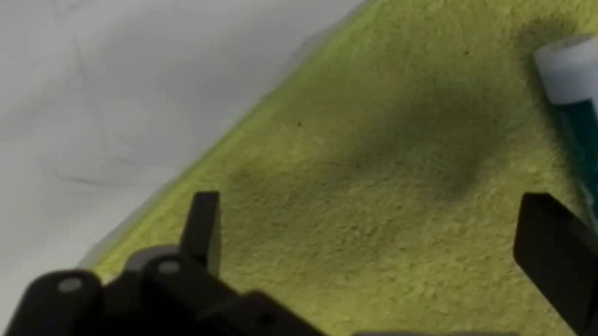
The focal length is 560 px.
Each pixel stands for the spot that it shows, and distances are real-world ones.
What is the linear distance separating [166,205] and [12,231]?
0.183 feet

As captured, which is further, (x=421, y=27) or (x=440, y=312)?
(x=440, y=312)

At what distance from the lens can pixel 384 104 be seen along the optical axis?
18.4 cm

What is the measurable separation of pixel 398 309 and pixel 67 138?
0.426 feet

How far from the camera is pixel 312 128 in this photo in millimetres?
186

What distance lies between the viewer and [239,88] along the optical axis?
0.601 feet

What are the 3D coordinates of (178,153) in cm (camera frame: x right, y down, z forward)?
(-4.1, -0.5, 18.8)

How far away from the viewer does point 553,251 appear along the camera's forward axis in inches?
5.75

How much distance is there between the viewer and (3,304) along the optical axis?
19.9 cm

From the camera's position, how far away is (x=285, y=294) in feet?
0.659

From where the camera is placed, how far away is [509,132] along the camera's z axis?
0.188 metres

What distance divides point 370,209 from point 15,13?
0.135m

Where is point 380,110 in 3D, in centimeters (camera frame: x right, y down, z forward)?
(2.7, -1.9, 18.4)

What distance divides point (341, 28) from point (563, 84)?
0.071m

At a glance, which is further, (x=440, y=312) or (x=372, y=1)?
(x=440, y=312)

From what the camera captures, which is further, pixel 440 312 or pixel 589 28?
pixel 440 312

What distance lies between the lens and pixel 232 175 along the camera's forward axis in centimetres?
19.0

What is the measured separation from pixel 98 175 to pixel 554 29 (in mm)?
158

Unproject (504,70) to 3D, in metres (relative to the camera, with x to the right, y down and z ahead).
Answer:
(0.066, -0.032, 0.182)

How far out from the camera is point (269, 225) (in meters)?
0.195

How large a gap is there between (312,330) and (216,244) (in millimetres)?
50
